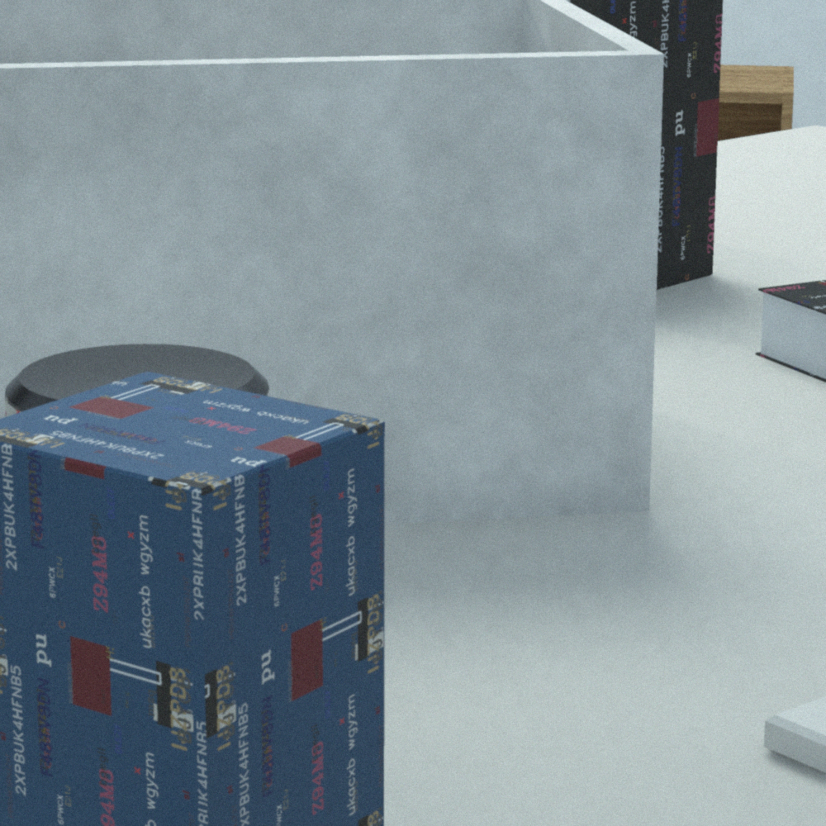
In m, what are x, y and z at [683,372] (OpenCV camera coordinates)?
(0.120, -0.018, 1.145)

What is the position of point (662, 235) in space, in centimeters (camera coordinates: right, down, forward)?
(12.5, -8.9, 129.0)

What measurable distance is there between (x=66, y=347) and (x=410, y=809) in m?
0.265

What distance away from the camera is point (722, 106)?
267.2 centimetres

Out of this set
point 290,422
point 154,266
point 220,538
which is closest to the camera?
point 220,538

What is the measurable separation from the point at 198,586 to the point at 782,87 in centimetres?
203.2

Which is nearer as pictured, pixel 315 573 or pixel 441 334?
pixel 315 573

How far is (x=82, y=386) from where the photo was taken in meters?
0.711

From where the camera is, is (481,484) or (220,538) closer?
(220,538)

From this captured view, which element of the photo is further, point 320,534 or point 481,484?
point 481,484

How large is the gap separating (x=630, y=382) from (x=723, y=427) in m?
0.131

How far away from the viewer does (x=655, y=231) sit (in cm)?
92.8

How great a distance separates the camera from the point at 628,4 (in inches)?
48.62

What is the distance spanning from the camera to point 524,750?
29.38 inches

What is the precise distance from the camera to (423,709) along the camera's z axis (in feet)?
2.542

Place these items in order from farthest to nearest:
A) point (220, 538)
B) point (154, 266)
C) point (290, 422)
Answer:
1. point (154, 266)
2. point (290, 422)
3. point (220, 538)

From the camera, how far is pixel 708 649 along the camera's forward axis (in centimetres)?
82.3

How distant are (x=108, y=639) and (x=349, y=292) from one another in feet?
1.136

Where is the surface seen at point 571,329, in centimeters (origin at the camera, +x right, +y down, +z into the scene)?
(5.7, -3.0, 93.3)

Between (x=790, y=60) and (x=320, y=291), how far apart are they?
3.125 meters

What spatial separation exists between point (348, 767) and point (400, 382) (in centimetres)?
32.0

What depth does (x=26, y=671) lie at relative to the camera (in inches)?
23.77

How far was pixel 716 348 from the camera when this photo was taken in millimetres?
1186
